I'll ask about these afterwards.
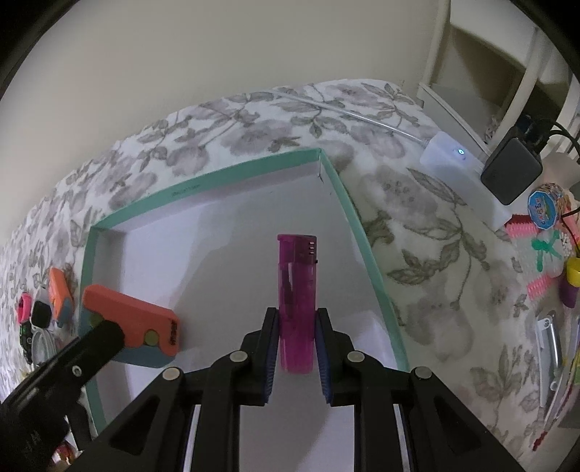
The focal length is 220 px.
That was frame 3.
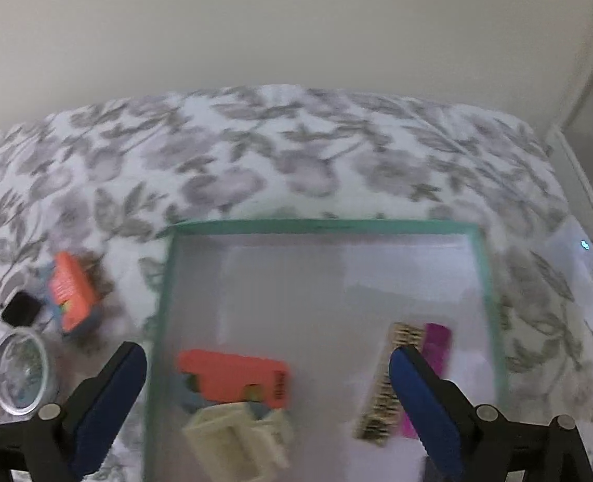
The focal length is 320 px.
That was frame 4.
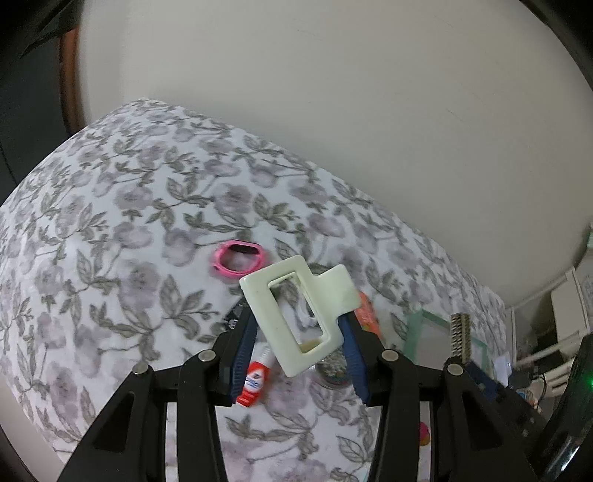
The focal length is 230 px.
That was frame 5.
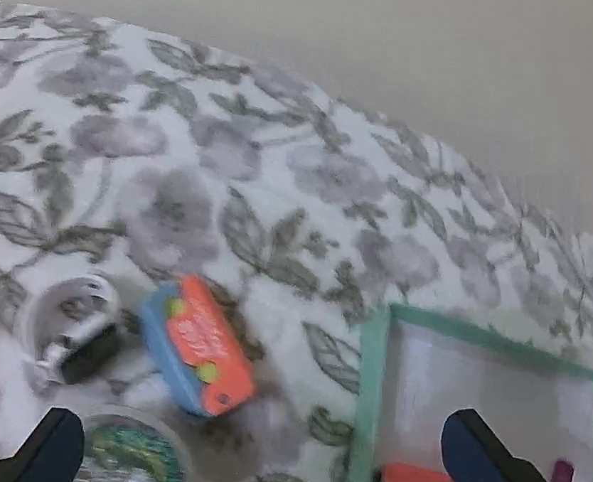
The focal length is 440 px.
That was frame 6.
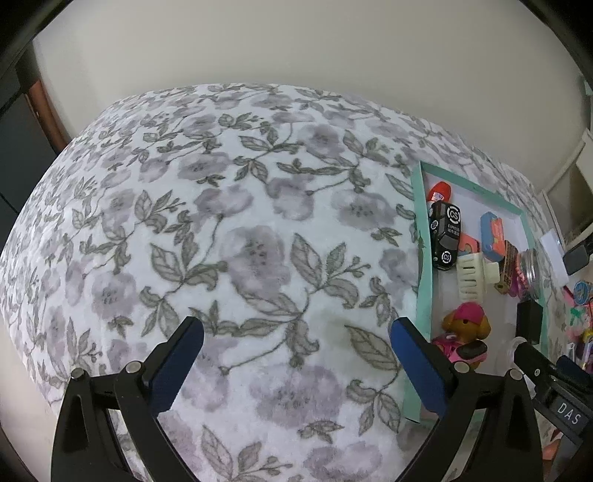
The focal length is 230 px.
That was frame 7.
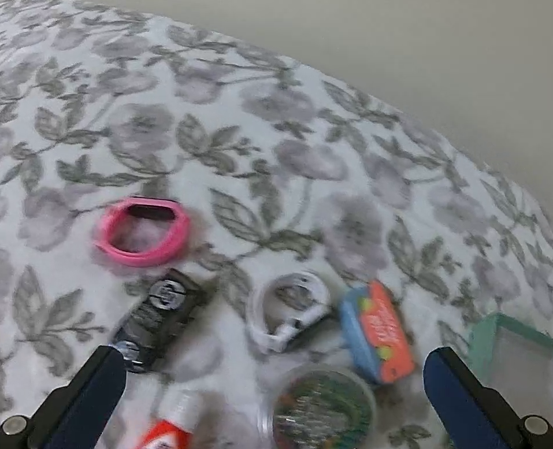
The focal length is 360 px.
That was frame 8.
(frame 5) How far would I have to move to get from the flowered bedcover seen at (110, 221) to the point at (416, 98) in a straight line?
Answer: 55.2 cm.
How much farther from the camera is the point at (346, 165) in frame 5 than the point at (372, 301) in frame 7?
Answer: 25.6 cm.
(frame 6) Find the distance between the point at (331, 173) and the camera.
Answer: 32.8 cm.
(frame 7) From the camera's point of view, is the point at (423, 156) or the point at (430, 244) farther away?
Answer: The point at (423, 156).
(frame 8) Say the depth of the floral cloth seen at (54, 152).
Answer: 27.0 cm.
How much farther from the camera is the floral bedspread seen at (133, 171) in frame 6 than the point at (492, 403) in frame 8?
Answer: 19.5 cm.
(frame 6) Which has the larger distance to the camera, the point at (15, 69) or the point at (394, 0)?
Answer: The point at (394, 0).
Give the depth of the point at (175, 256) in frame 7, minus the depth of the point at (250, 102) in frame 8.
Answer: -13.5 cm.
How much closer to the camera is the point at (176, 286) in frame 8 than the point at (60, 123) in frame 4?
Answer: 12.3 cm.
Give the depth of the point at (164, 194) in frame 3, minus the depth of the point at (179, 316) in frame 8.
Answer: -4.8 cm.
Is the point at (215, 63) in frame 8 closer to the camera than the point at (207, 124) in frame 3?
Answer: No.
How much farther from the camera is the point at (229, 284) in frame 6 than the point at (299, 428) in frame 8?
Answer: 7.1 cm.
